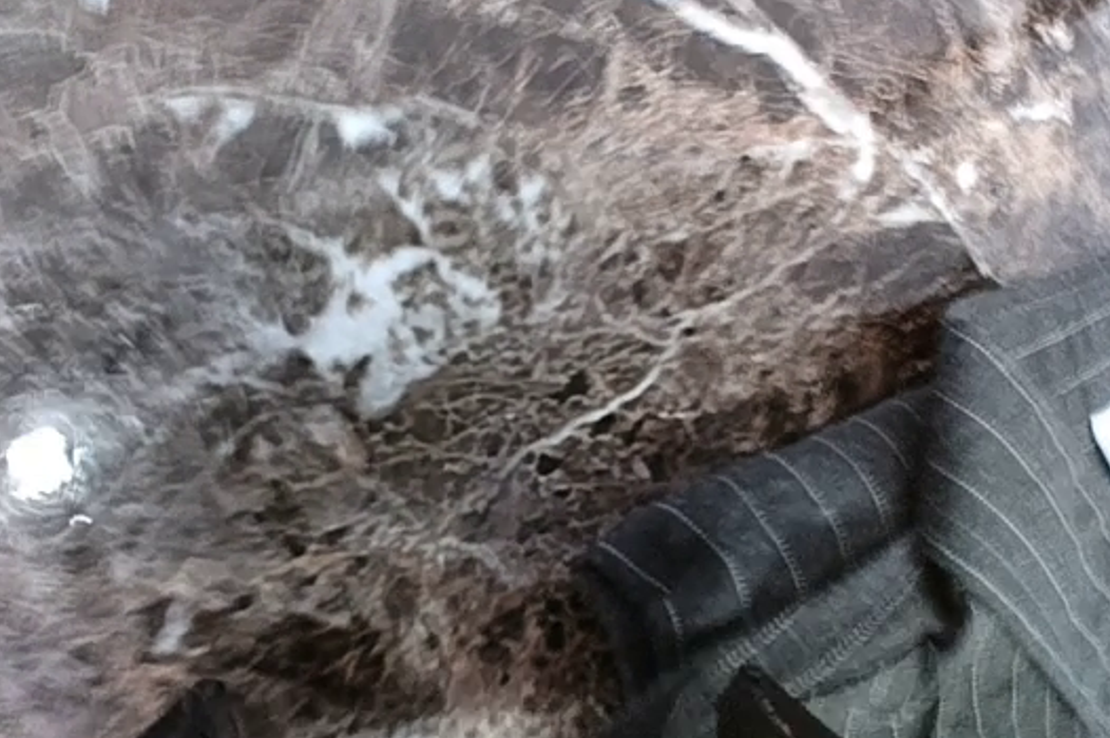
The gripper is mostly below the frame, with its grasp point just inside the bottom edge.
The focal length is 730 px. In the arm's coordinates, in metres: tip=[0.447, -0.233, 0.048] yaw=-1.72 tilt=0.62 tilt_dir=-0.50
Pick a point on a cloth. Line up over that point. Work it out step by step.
Cloth: pixel (933, 568)
Spot straight below the gripper: (445, 669)
Error right in the picture ≈ 0.088 m
Error up in the picture ≈ 0.011 m
Picture right, in the arm's axes = (cos(yaw), sin(yaw)) = (cos(-1.72), sin(-1.72)) = (-0.149, -0.989)
Picture up, in the arm's axes = (-sin(yaw), cos(yaw)) = (0.989, -0.149)
Move = error right × picture right + error up × picture up = 0.088 × (-0.149, -0.989) + 0.011 × (0.989, -0.149) = (-0.002, -0.089) m
New position = tip + move = (0.447, -0.233) + (-0.002, -0.089) = (0.445, -0.322) m
Length of the move = √((-0.002)² + (-0.089)²) = 0.089 m
Lined up before moving (within 0.02 m)? 0.089 ≥ 0.02, so no
